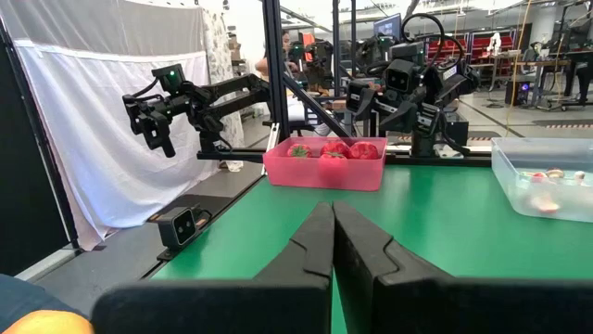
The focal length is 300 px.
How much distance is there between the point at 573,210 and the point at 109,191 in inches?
109.27

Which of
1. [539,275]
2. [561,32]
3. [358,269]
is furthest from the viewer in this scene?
[561,32]

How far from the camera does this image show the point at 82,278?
193.2 centimetres

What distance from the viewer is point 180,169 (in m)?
3.177

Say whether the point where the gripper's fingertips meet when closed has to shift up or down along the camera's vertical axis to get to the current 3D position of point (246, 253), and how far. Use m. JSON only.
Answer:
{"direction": "down", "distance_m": 0.105}

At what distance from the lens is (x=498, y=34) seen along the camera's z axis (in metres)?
4.832

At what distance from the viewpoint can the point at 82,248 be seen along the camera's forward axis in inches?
88.64

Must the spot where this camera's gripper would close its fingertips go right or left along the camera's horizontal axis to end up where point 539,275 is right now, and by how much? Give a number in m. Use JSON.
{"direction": "right", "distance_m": 0.271}

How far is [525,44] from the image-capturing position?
15.961 feet

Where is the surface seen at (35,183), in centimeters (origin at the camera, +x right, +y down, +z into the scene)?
(-171.8, 11.5, 198.2)

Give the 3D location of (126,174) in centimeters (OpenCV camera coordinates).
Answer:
(-145.1, 7.7, 258.2)

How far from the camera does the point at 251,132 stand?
469.7 cm

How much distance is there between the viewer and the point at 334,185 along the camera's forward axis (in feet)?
2.056

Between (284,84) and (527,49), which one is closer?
(284,84)

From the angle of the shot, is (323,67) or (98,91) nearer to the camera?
(98,91)

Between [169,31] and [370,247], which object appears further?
[169,31]

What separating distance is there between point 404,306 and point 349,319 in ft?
0.121

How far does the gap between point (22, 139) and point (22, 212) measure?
46.7 cm

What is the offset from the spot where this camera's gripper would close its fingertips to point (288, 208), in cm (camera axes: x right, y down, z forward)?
(-2.4, 5.9, 44.9)

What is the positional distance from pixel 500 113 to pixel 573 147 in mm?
5166

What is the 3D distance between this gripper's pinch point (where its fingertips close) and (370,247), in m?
0.038

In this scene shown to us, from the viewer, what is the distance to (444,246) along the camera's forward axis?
414mm

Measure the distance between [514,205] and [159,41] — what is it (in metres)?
3.153

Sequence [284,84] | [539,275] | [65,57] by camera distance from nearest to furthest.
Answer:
[539,275]
[284,84]
[65,57]

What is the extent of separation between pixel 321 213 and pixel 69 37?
2745 millimetres

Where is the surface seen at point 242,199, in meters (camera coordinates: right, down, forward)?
(-0.108, 0.067, 0.614)

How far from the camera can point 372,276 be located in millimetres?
60
